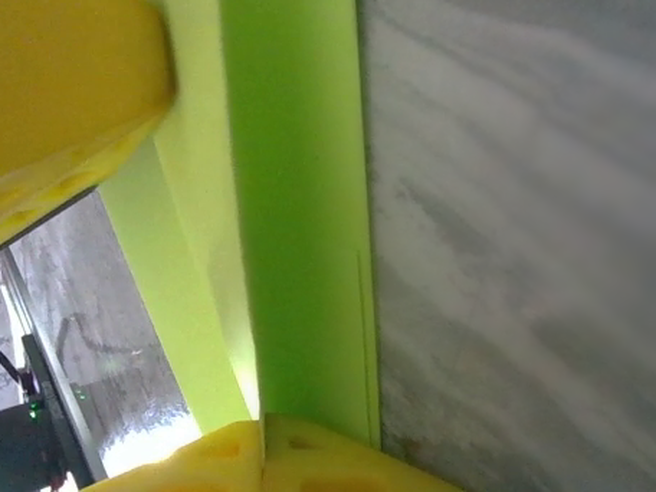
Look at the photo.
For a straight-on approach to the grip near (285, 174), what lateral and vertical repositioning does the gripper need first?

0.3 centimeters to the right; 4.6 centimeters up.

